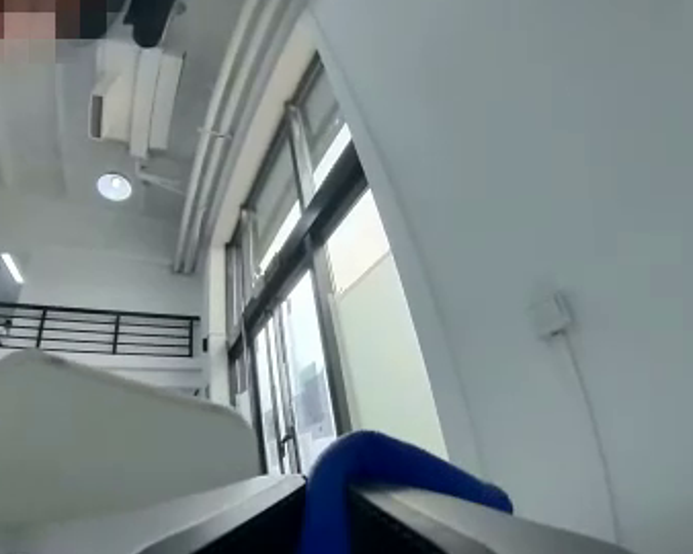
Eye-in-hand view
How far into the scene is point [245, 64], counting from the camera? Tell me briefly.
Close to 2.92 m.

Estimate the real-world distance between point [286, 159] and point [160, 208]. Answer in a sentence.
It's about 2.82 m.

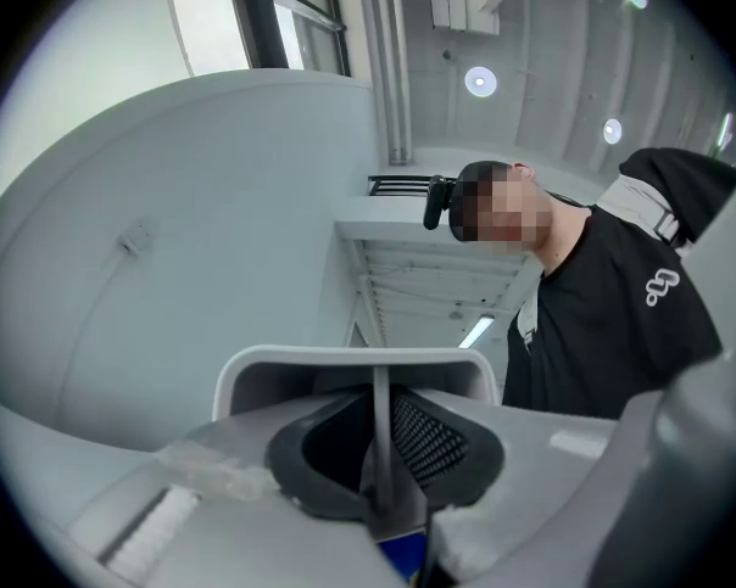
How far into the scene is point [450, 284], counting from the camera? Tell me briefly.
Close to 2.08 m.

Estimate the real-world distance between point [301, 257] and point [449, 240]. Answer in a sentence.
It's about 1.13 m.

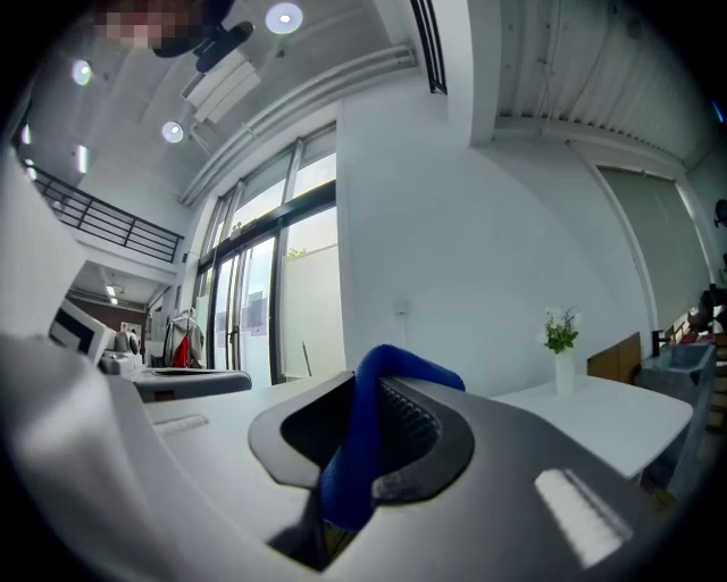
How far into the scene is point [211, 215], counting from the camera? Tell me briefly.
Close to 3.08 m.

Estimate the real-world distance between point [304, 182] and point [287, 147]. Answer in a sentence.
It's about 1.36 m.

